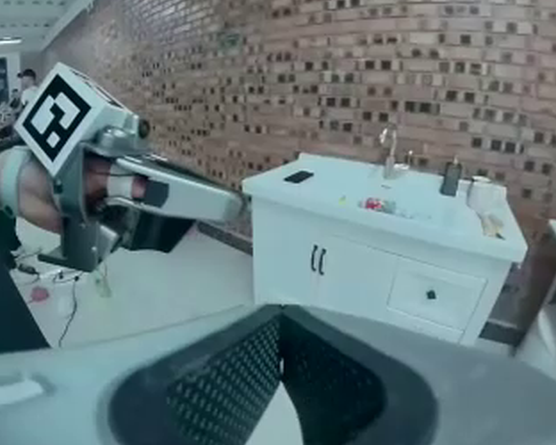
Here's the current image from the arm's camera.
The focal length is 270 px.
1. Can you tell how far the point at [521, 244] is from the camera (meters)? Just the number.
0.613
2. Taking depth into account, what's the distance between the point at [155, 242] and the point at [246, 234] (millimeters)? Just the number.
1754
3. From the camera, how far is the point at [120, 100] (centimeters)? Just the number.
250.4
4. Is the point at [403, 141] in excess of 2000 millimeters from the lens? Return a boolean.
false
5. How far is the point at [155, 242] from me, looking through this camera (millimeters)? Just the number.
250
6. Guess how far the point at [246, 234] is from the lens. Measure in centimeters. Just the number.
200.0
